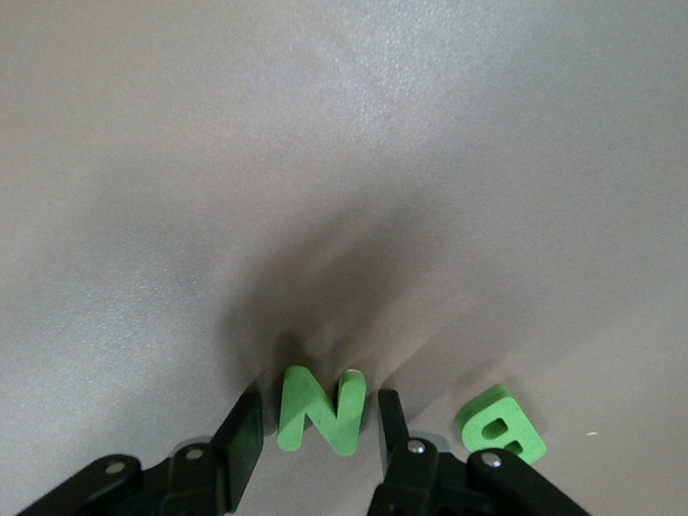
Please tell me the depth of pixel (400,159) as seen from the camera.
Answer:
Roughly 5 in from the viewpoint.
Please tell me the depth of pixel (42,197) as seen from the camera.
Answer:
Roughly 5 in from the viewpoint.
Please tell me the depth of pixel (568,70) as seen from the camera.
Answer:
Roughly 5 in from the viewpoint.
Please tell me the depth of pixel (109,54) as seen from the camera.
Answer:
Roughly 5 in from the viewpoint.
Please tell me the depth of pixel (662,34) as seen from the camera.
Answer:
Roughly 5 in from the viewpoint.
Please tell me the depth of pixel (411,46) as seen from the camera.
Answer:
Roughly 5 in from the viewpoint.
